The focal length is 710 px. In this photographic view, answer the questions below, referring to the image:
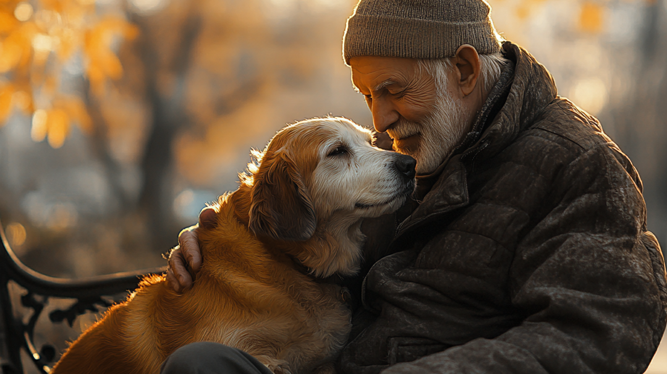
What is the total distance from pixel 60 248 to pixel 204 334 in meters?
7.16

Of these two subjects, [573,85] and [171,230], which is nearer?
[171,230]

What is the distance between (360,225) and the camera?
3164mm

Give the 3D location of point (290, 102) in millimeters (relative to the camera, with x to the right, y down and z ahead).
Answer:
(-1653, -3257, 27544)

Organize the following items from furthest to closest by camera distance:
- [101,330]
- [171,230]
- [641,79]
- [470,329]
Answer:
[641,79] → [171,230] → [101,330] → [470,329]

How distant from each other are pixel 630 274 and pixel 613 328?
164mm

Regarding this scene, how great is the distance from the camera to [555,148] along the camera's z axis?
7.53 feet

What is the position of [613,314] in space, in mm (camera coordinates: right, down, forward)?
(776, 354, 1991)

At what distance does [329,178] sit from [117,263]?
7497 millimetres

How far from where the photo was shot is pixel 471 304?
2.37 m

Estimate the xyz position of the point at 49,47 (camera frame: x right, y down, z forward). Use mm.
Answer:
(-2713, -1336, 6781)

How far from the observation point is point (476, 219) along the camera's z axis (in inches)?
93.9

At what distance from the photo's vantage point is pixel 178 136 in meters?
19.1

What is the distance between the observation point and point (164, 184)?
56.3 feet

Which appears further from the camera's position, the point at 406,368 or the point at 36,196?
the point at 36,196

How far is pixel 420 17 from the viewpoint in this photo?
8.52 ft

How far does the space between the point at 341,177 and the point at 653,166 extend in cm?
1958

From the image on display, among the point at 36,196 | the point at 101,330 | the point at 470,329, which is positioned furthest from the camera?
the point at 36,196

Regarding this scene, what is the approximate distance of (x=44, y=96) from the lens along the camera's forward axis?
25.4 feet

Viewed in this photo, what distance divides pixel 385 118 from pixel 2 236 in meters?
2.08

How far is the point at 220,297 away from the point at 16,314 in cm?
147

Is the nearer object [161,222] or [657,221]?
[161,222]

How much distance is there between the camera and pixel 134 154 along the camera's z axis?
848 inches
